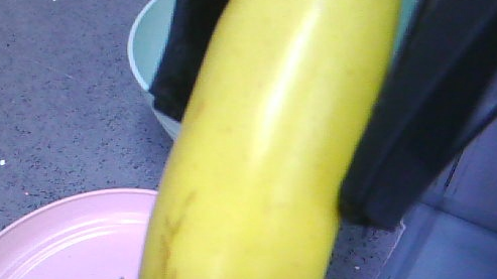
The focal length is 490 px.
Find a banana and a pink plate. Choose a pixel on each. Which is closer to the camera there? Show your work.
Banana: at (244, 222), depth ≈ 8.8 cm
Pink plate: at (47, 265), depth ≈ 33.2 cm
Compare the depths: 8.8 < 33.2
Answer: banana
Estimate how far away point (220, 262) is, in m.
0.09
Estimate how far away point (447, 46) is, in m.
0.07
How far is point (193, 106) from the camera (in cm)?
9.7
